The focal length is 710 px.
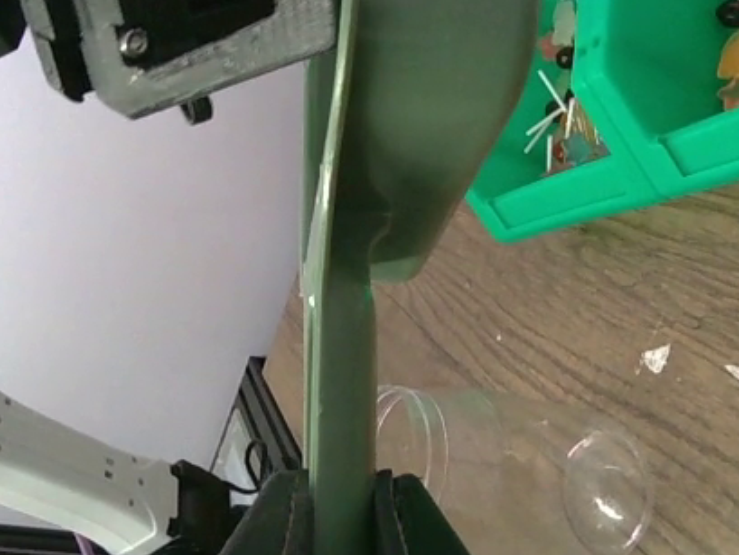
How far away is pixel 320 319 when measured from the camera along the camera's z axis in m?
0.089

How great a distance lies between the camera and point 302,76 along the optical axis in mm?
794

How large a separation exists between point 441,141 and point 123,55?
0.102m

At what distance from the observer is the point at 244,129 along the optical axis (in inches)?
31.31

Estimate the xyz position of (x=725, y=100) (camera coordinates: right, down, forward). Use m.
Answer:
(0.163, -0.082, 0.329)

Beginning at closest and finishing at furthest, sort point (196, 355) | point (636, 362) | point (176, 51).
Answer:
1. point (176, 51)
2. point (636, 362)
3. point (196, 355)

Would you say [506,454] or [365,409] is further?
[506,454]

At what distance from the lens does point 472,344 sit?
47.9 centimetres

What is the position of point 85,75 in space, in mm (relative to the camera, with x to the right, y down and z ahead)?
(-75, -53, 180)

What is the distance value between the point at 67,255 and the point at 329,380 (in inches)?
29.83

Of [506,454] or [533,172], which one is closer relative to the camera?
[506,454]

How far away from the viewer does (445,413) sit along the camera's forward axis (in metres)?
0.289

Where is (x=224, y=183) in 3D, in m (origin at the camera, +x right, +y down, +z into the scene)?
(-0.168, -0.109, 0.807)

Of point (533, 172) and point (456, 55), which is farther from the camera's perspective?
point (533, 172)

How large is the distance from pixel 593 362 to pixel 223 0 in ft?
0.935

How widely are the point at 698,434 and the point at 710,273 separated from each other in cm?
7.2

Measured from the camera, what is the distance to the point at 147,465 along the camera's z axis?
54.3cm

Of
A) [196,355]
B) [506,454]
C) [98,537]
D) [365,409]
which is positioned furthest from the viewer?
[196,355]

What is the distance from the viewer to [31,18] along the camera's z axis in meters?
0.173

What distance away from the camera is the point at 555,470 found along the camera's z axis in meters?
0.316

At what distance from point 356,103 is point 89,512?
0.487 metres

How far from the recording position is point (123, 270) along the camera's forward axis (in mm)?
797

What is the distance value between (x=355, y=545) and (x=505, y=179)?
14.29 inches
